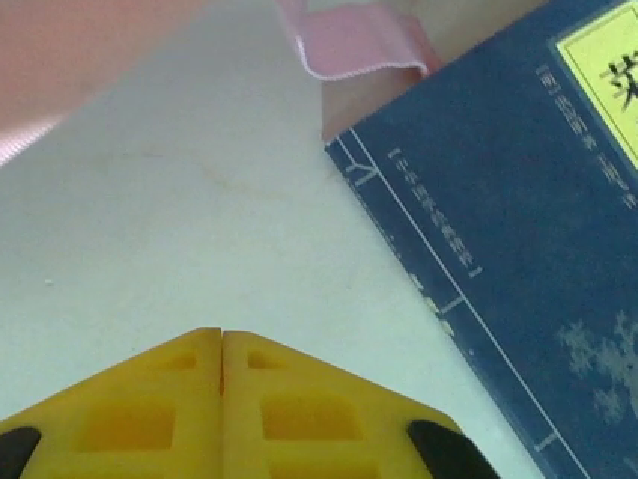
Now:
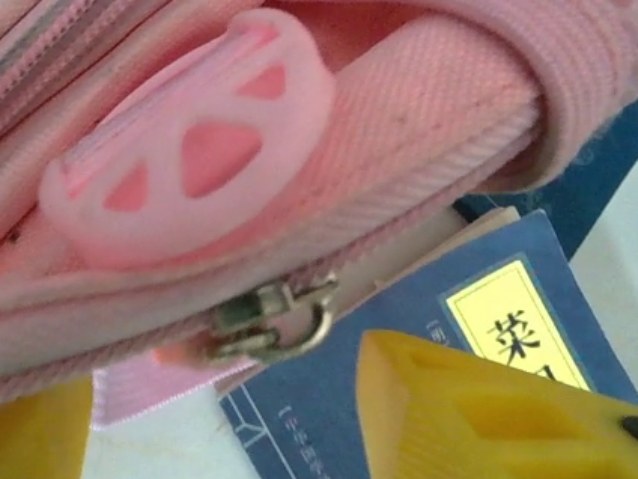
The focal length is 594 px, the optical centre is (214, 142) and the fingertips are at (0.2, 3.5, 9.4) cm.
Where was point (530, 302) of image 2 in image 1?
out of view
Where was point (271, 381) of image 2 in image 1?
[379, 125]
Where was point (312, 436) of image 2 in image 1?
[423, 176]
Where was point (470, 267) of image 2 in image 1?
[582, 7]
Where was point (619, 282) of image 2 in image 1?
out of view
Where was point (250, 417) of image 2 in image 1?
[360, 158]
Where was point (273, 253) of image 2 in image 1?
out of view
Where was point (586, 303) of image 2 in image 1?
out of view
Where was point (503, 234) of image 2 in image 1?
out of view
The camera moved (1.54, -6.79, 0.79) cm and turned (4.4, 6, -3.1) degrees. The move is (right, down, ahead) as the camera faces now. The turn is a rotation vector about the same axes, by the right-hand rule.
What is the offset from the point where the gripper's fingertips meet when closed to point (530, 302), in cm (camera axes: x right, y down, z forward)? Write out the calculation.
Same point in image 1: out of view, so can't triangulate
Estimated depth: about 21.0 cm
Right of the camera = (x - centre x) * depth / focal length = (530 - 214) * 21.0 / 594 = 11.2 cm
Down from the camera = (y - centre y) * depth / focal length = (302 - 142) * 21.0 / 594 = 5.7 cm
From the fingertips = (right, down, depth) - fingertips = (11.2, 5.7, 21.0) - (0.2, 3.5, 9.4) = (11.0, 2.2, 11.6) cm
Between the fingers? no
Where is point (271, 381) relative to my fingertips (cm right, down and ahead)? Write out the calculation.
Same point in image 1: (379, 125)
Lens distortion: small
With the camera's turn undone = (379, 125) rotated by (-4.4, -6, 3.1) degrees = (313, 178)
Shift in y = 178 - 381 = -203 px
Pixels from centre = 178 - 142 = 36 px
Depth = (focal length * move down - pixels from centre * move ahead) / shift = (594 * (-6.79) - 36 * 0.79) / (-203) = (-4033.26 - 28.44) / (-203) = -4061.7 / (-203) = 20.0 cm
Right of the camera = (x - centre x) * depth / focal length = (271 - 214) * 20.0 / 594 = 1.9 cm
Down from the camera = (y - centre y) * depth / focal length = (381 - 142) * 20.0 / 594 = 8.0 cm
From the fingertips = (right, down, depth) - fingertips = (1.9, 8.0, 20.0) - (0.2, 3.5, 9.4) = (1.7, 4.5, 10.6) cm
Between the fingers? no
